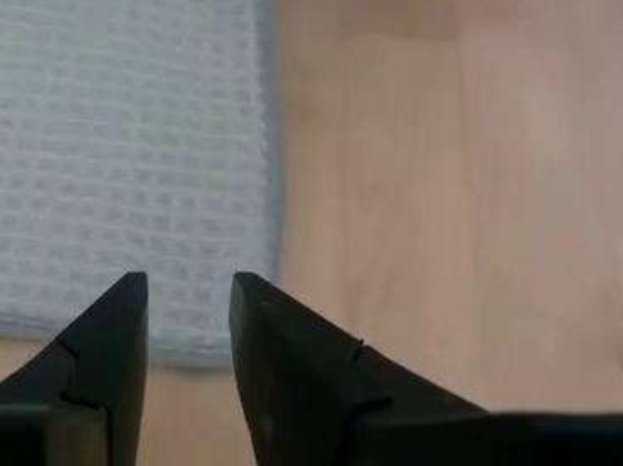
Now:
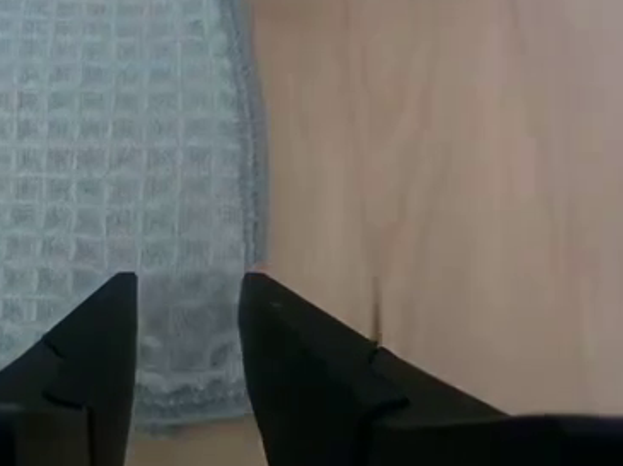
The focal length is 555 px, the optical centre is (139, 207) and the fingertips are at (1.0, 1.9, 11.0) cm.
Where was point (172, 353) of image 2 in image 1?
[215, 317]
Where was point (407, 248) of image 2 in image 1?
[375, 290]
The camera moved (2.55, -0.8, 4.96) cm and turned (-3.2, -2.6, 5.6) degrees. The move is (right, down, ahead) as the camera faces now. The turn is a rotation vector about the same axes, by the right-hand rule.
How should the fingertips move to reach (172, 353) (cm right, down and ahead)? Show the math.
Match in image 1: (215, 317)
Lens distortion: small
With the camera's turn undone = (215, 317) rotated by (3.2, 2.6, -5.6) degrees = (249, 277)
Disparity in x = 249 - 172 = 77 px
Pixels from centre = 249 - 139 = 110 px
Depth = (focal length * move right - pixels from centre * move ahead) / disparity = (555 * 2.55 - 110 * 4.96) / 77 = (1415.25 - 545.6) / 77 = 869.65 / 77 = 11.3 cm
Right of the camera = (x - centre x) * depth / focal length = (172 - 139) * 11.3 / 555 = 0.7 cm
Down from the camera = (y - centre y) * depth / focal length = (353 - 207) * 11.3 / 555 = 3.0 cm
Offset = (right, down, depth) - fingertips = (0.7, 3.0, 11.3) - (1.0, 1.9, 11.0) = (-0.3, 1.1, 0.3) cm
If I closed now, would that point be between the fingertips? maybe
